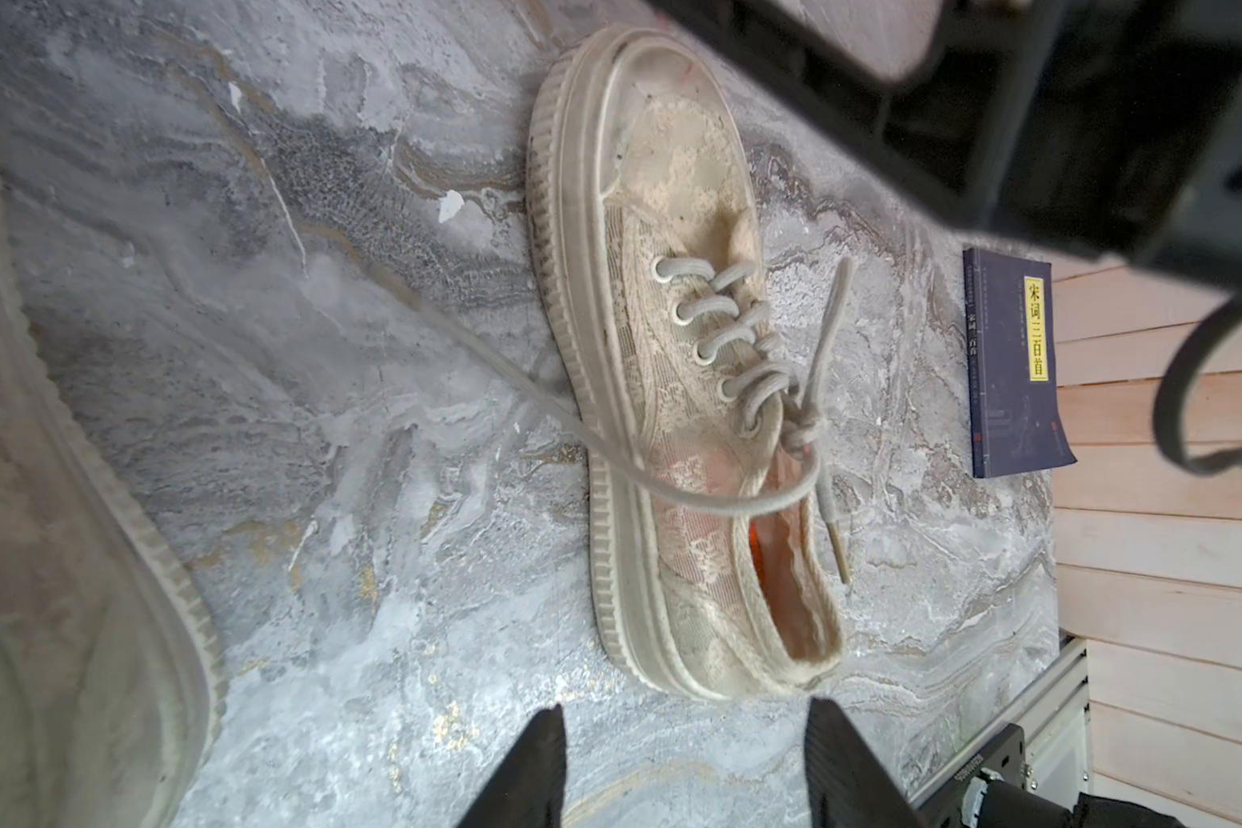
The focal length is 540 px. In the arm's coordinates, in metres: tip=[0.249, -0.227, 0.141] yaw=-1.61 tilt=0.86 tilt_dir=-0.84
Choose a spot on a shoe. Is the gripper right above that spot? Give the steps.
Shoe: pixel (73, 634)
Where the gripper would land: (461, 597)
Offset right in the image ≈ -0.090 m
Offset up in the image ≈ 0.007 m, after correcting for the viewing angle (in raw pixels, the point is below the landing spot)
Image right, in the arm's axes = (cos(yaw), sin(yaw)) = (cos(-1.61), sin(-1.61)) = (-0.039, -0.999)
Image up, in the arm's axes = (-sin(yaw), cos(yaw)) = (0.999, -0.039)
Move = offset right * image right + offset up * image up = -0.090 * (-0.039, -0.999) + 0.007 * (0.999, -0.039) = (0.011, 0.090) m
Target = tip + move = (0.249, -0.227) + (0.011, 0.090) = (0.260, -0.137) m
Distance to move = sqrt(0.011^2 + 0.090^2) = 0.091 m
Lined up (within 0.02 m)? 0.091 >= 0.02, so no
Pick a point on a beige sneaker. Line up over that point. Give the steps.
Beige sneaker: pixel (713, 601)
Where the gripper would land: (461, 597)
Offset right in the image ≈ 0.064 m
Offset up in the image ≈ 0.000 m
Image right, in the arm's axes = (cos(yaw), sin(yaw)) = (cos(-1.61), sin(-1.61)) = (-0.039, -0.999)
Image up, in the arm's axes = (-sin(yaw), cos(yaw)) = (0.999, -0.039)
Move = offset right * image right + offset up * image up = 0.064 * (-0.039, -0.999) + 0.000 * (0.999, -0.039) = (-0.002, -0.064) m
Target = tip + move = (0.249, -0.227) + (-0.002, -0.064) = (0.247, -0.291) m
Distance to move = sqrt((-0.002)^2 + (-0.064)^2) = 0.064 m
Already lined up (within 0.02 m)? 0.064 >= 0.02, so no
